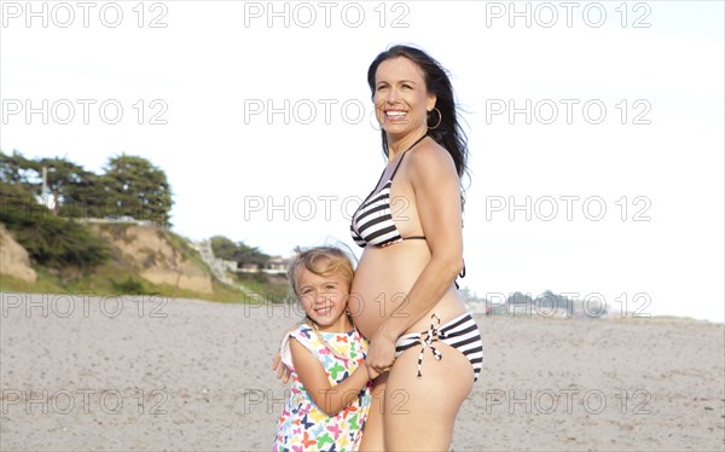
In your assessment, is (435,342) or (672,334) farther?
(672,334)

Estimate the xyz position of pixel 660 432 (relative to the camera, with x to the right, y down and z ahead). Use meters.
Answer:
(2.86, 1.98, 10.31)

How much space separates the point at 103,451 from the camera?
878 centimetres

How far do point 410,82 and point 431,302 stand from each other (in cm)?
77

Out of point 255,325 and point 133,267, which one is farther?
point 133,267

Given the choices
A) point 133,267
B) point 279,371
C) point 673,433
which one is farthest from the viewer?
point 133,267

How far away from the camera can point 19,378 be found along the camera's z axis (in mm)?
11422

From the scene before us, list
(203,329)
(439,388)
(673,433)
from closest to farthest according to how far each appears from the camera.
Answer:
(439,388) < (673,433) < (203,329)

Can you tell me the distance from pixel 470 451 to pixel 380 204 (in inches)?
241

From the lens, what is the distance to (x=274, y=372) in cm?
1291

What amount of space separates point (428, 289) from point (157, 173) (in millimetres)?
34356

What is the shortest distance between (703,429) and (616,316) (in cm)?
777

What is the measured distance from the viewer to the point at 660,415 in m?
11.1

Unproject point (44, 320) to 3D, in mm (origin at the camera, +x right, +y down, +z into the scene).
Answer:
(-4113, 1225, 13859)

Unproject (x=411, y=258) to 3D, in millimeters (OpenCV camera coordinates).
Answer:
(157, 103, 3449)

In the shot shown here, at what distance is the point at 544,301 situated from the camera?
1205cm

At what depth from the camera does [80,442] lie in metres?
9.03

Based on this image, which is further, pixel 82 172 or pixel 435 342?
pixel 82 172

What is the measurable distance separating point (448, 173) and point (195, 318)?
469 inches

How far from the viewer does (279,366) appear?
3.95 m

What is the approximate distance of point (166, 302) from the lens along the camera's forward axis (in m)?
16.1

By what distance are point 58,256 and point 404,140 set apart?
2708 cm

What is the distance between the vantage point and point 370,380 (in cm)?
359
